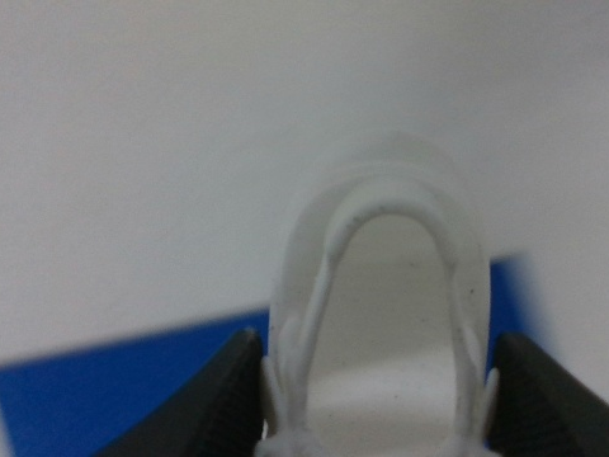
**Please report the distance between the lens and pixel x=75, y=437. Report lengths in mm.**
207 mm

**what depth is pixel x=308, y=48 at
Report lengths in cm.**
19.3 cm

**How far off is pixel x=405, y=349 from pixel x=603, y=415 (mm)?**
79 mm

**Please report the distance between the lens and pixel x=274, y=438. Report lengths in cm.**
12.2 cm

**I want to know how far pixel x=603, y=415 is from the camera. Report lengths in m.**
0.082 m

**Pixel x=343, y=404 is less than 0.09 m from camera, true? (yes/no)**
no

